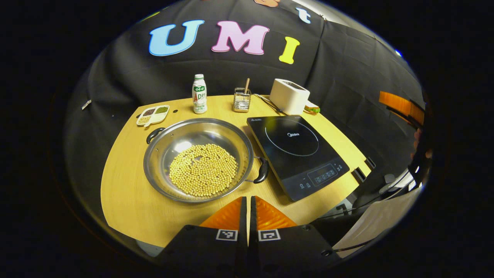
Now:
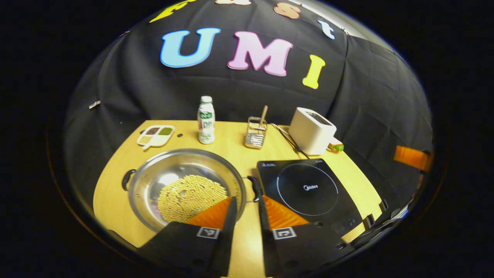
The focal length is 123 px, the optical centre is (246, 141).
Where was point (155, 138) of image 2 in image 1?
[154, 116]
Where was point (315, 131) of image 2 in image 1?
[291, 95]
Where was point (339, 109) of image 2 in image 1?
[315, 81]
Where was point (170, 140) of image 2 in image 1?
[168, 116]
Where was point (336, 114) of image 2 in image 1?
[313, 85]
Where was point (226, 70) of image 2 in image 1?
[210, 54]
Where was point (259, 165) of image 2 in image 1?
[249, 120]
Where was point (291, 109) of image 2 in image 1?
[270, 82]
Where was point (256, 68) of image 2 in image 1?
[237, 49]
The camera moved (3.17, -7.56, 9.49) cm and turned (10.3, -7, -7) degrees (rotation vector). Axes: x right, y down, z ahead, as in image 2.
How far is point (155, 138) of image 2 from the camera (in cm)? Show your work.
Same point in image 1: (154, 116)
Lens distortion: too large to triangulate
Depth ≈ 41.7 cm
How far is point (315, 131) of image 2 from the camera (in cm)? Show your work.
Same point in image 1: (291, 95)
Lens distortion: too large to triangulate
Depth ≈ 42.9 cm
